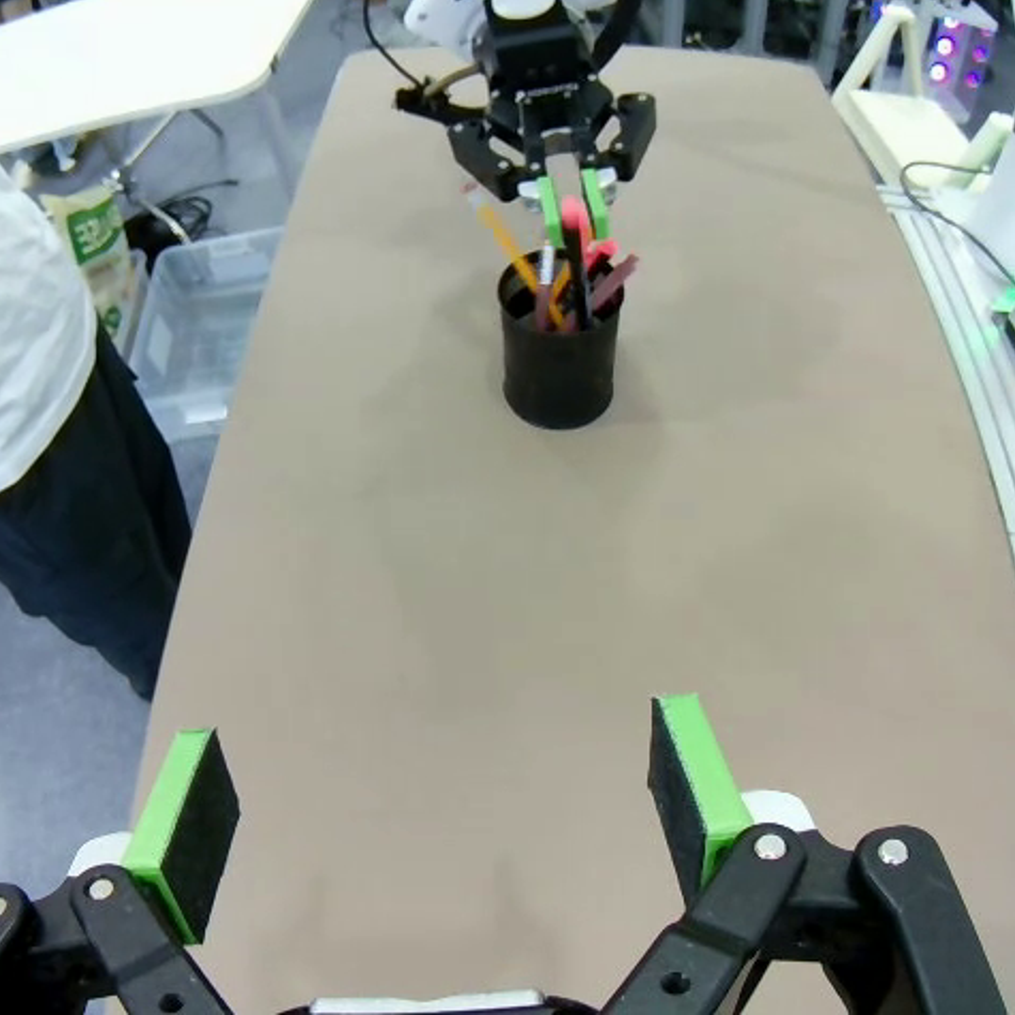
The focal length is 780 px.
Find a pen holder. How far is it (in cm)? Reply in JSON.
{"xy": [560, 375], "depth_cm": 50.7}
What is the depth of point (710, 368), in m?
0.567
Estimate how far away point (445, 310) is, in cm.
62.1
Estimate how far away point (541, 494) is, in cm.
52.6
